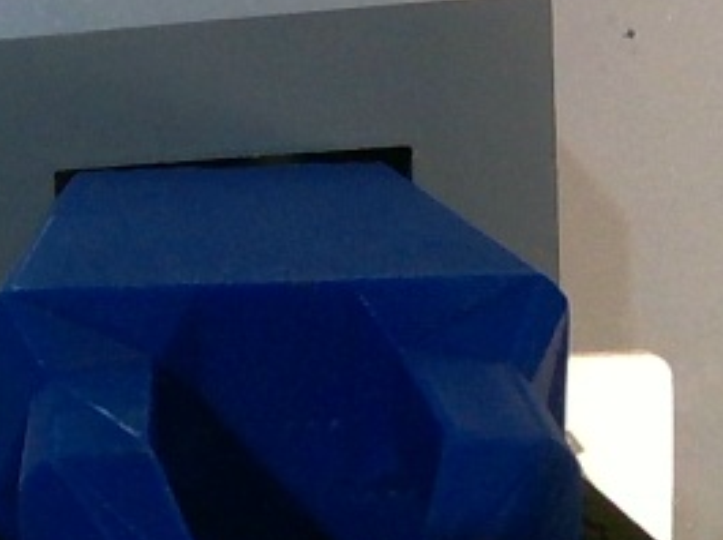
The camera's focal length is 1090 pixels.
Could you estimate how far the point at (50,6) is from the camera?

Depth: 224 mm.

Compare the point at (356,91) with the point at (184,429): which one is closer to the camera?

The point at (184,429) is closer.

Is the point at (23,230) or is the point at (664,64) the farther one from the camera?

The point at (664,64) is farther.

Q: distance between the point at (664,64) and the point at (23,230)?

It's about 142 mm.

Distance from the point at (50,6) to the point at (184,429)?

~165 mm

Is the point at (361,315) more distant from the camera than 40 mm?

Yes.

